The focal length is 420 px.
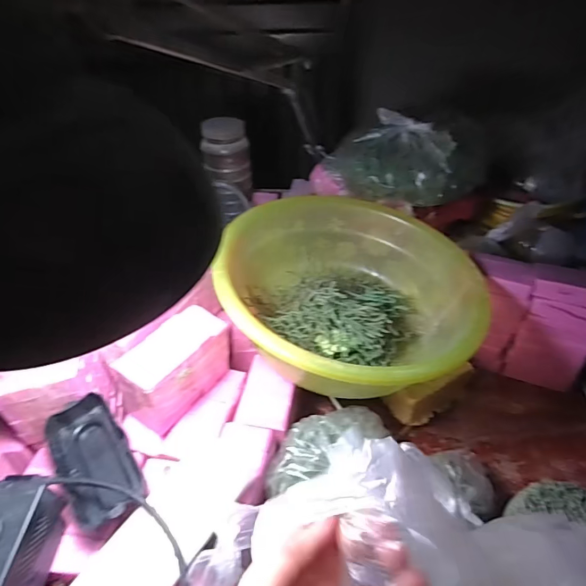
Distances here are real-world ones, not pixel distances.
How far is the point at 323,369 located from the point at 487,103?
761 millimetres

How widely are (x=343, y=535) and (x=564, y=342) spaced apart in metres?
0.364

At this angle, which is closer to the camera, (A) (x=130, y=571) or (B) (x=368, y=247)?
(A) (x=130, y=571)

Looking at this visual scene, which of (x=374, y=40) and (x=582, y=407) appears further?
(x=374, y=40)

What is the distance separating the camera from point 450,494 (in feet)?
1.073

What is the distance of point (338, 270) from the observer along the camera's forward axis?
544 millimetres

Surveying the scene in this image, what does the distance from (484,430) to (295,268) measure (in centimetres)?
28.0

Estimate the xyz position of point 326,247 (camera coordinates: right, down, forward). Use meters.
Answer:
(0.043, -0.058, 0.536)

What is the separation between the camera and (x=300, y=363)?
0.329 metres

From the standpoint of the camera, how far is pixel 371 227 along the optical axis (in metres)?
0.518

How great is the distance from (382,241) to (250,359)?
220 mm

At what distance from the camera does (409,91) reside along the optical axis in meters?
0.998

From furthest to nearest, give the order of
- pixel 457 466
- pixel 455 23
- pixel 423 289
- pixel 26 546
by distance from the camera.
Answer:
pixel 455 23
pixel 423 289
pixel 457 466
pixel 26 546

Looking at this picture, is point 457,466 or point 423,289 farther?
point 423,289

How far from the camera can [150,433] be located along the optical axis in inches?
14.60

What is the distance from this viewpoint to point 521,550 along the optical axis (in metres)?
0.201

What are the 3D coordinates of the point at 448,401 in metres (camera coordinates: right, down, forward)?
(0.170, 0.119, 0.460)

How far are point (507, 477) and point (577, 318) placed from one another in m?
0.175

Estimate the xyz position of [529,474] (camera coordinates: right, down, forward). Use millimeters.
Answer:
(235, 180, 416)

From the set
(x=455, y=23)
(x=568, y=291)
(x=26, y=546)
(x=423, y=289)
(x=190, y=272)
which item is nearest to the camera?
(x=190, y=272)

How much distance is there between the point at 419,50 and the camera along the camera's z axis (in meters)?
0.955

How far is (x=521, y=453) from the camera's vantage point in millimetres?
433

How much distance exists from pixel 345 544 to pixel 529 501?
224 mm
